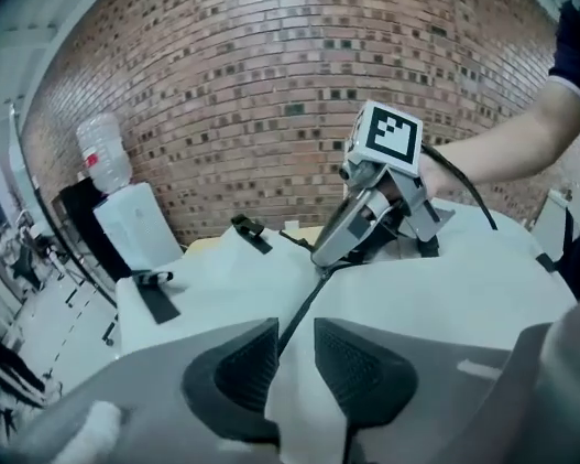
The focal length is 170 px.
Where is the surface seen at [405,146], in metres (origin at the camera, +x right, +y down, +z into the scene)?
(0.113, -0.085, 0.134)

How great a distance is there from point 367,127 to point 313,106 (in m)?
0.716

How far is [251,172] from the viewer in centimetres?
88.2

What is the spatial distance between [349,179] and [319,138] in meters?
0.674

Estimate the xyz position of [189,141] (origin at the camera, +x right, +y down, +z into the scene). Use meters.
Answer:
(-0.557, -0.506, 0.787)

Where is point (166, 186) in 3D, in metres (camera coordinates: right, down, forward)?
(-0.824, -0.307, 0.953)

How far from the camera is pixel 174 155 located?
83.5 cm

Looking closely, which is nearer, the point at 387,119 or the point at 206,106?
the point at 387,119

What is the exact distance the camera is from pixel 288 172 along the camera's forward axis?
2.847ft

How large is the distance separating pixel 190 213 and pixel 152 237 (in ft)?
1.003

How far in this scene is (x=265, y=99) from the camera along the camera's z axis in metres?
0.662

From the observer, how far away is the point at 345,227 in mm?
167

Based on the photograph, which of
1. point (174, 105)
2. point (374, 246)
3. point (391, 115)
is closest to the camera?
point (391, 115)

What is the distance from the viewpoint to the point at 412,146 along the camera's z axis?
132mm

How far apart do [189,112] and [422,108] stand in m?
1.182

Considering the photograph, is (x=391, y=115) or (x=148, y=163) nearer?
(x=391, y=115)

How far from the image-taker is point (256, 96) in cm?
65.4

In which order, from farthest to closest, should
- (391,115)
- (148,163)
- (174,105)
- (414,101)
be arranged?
(148,163) > (174,105) > (414,101) > (391,115)

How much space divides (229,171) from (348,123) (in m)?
0.669

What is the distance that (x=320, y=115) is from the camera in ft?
2.254

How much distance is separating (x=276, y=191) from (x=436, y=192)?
2.754 feet

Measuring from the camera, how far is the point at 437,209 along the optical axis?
0.161m

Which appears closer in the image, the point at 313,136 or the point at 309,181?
the point at 313,136
